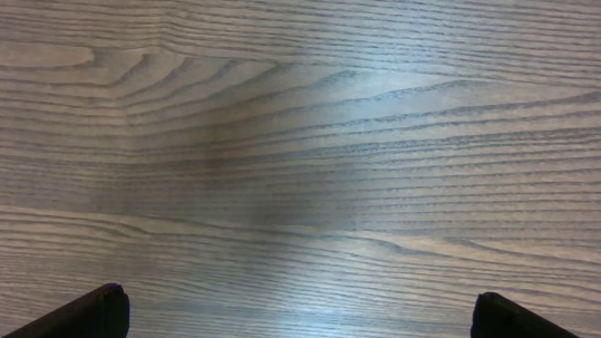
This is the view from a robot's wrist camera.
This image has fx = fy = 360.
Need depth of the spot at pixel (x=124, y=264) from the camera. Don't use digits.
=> Twenty-nine centimetres
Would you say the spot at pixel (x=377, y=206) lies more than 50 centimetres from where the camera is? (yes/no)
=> No
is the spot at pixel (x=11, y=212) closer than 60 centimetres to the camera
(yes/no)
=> Yes
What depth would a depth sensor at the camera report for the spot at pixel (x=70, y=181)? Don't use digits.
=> Twenty-eight centimetres
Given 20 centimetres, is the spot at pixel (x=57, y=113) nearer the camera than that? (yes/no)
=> No
